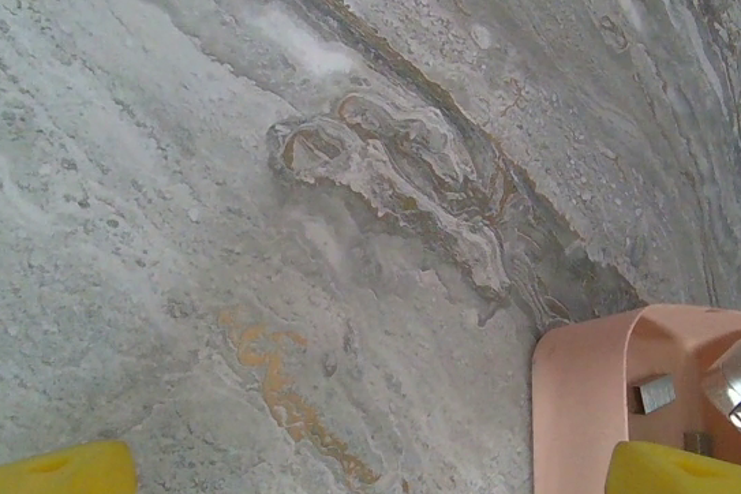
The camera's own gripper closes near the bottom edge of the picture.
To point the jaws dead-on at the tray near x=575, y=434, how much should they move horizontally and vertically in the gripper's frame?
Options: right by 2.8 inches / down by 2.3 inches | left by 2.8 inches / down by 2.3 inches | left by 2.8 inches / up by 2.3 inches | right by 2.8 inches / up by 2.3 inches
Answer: right by 2.8 inches / down by 2.3 inches
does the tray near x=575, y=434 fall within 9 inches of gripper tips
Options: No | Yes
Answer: Yes
